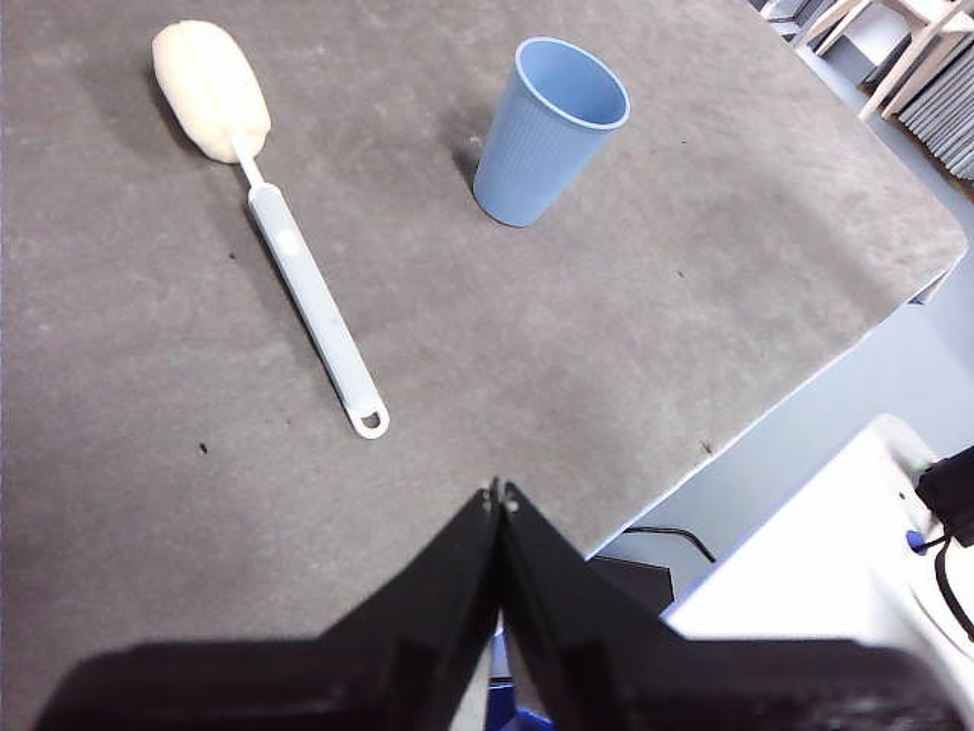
Which direction, right or left, would a robot push the cup to get it to the handle?
=> left
Which vertical direction in the frame moves the gripper toward the cup?
=> up
To be placed on the cup, does the handle have to go down or up in the frame?
=> up
